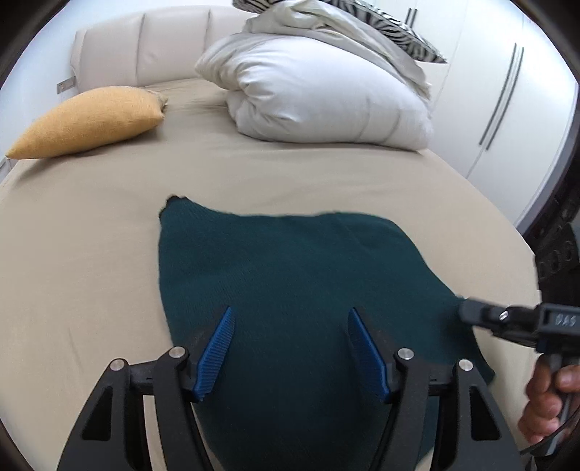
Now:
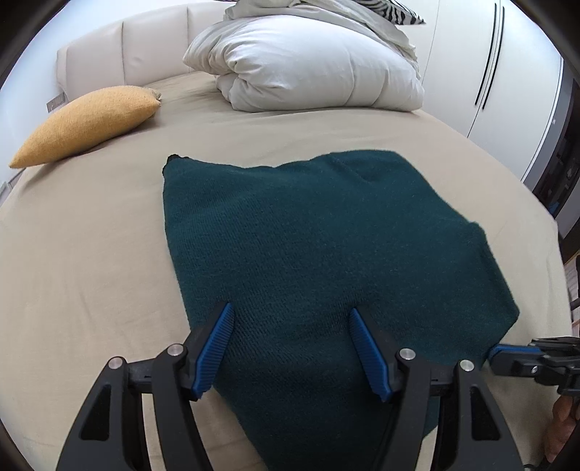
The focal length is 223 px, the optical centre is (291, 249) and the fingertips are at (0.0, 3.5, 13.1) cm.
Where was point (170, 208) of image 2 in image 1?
[165, 260]
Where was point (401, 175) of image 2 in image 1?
[398, 246]
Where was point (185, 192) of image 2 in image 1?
[181, 245]
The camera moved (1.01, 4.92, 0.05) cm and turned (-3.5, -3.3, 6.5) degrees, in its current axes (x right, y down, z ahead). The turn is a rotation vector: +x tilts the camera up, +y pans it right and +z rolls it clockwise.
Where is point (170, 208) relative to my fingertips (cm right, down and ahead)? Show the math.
In image 1: (165, 260)
Lens distortion: too large to triangulate
Depth ≈ 16.1 cm
Right of the camera ≈ -9.9 cm
Down from the camera ≈ -3.4 cm
From the fingertips = (right, down, depth) − fingertips = (-9.9, -3.4, 16.1) − (0.0, 3.5, 13.1) = (-9.9, -6.9, 3.0) cm
Between the fingers? no
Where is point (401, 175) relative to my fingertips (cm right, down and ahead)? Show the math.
In image 1: (398, 246)
Lens distortion: too large to triangulate
Depth ≈ 21.4 cm
Right of the camera ≈ 12.2 cm
Down from the camera ≈ -8.1 cm
From the fingertips = (right, down, depth) − fingertips = (12.2, -8.1, 21.4) − (0.0, 3.5, 13.1) = (12.2, -11.6, 8.3) cm
Between the fingers? no
